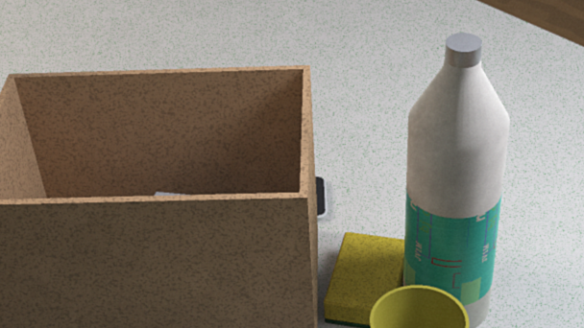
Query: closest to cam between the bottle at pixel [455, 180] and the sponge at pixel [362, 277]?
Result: The bottle
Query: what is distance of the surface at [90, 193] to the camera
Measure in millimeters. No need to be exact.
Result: 1066 mm
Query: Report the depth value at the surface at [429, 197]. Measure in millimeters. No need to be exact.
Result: 871 mm
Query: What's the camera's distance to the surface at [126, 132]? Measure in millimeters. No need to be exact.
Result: 1013 mm
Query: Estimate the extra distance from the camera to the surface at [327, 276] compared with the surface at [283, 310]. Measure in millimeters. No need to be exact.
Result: 151 mm
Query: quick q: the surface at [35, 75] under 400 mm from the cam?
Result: No
